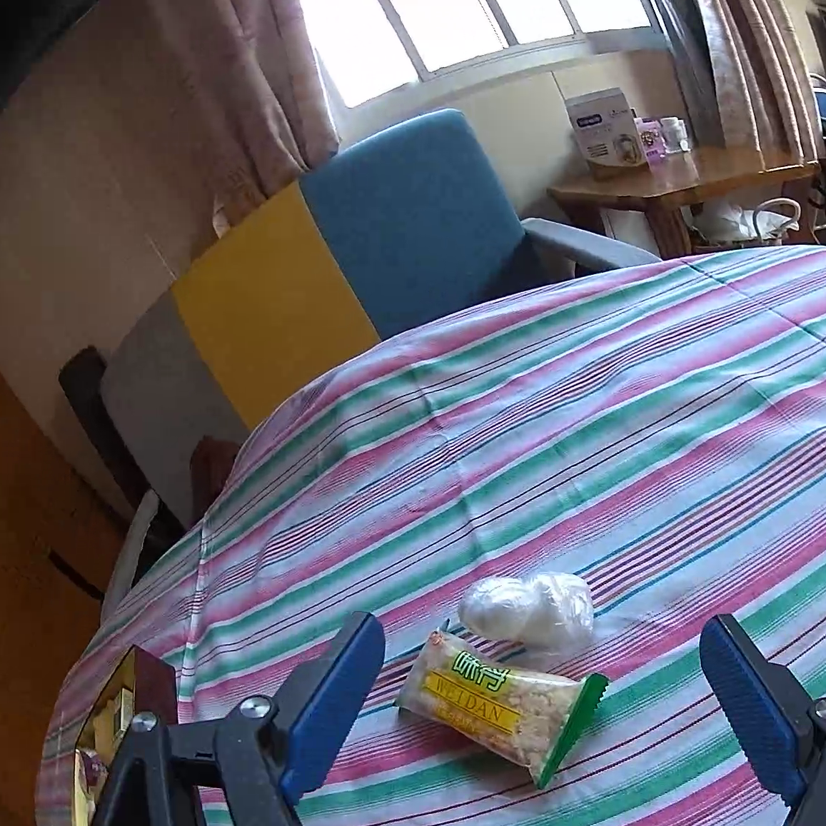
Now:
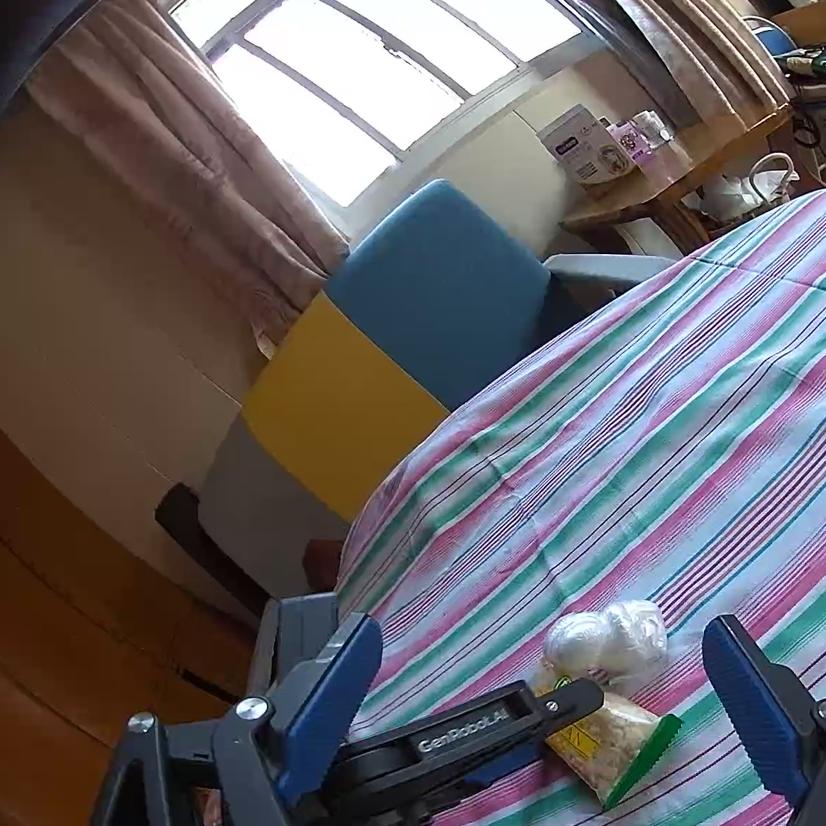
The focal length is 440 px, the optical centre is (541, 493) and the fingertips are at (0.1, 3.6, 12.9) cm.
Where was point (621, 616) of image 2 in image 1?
[553, 588]
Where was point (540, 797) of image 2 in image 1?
[426, 766]
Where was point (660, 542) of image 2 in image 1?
[598, 519]
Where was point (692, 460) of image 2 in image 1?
[645, 447]
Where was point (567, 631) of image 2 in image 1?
[492, 595]
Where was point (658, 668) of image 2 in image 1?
[580, 647]
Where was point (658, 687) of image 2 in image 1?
[577, 667]
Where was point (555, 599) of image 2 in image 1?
[471, 552]
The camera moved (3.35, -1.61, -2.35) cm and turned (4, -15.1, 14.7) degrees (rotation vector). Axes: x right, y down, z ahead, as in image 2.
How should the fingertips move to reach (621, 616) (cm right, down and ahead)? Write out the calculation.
Match in image 1: (553, 588)
Lens distortion: small
Without the rotation = (553, 588) rotated by (-4, 15.1, -14.7) degrees = (703, 604)
Parallax in x = 703 - 621 = 82 px
Pixels from centre = 703 - 541 = 162 px
Depth = (focal length * move right - pixels from centre * move ahead) / parallax = (440 * 3.35 - 162 * (-2.35)) / 82 = (1474 - (-380.7)) / 82 = 1854.7 / 82 = 22.6 cm
Right of the camera: about 4.3 cm
Down from the camera: about 6.6 cm
From the fingertips = (right, down, depth) - fingertips = (4.3, 6.6, 22.6) - (0.1, 3.6, 12.9) = (4.2, 3.0, 9.7) cm
Between the fingers? no
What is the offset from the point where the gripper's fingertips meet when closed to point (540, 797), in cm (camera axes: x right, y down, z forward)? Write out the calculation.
Match in image 1: (426, 766)
Lens distortion: noticeable, but triangulation still works here
Without the rotation = (426, 766) rotated by (-4, 15.1, -14.7) degrees = (620, 813)
Parallax in x = 620 - 540 = 80 px
Pixels from centre = 620 - 541 = 79 px
Depth = (focal length * move right - pixels from centre * move ahead) / parallax = (440 * 3.35 - 79 * (-2.35)) / 80 = (1474 - (-185.65)) / 80 = 1659.65 / 80 = 20.7 cm
Right of the camera: about -0.1 cm
Down from the camera: about 17.3 cm
From the fingertips = (right, down, depth) - fingertips = (-0.1, 17.3, 20.7) - (0.1, 3.6, 12.9) = (-0.2, 13.7, 7.8) cm
Between the fingers? no
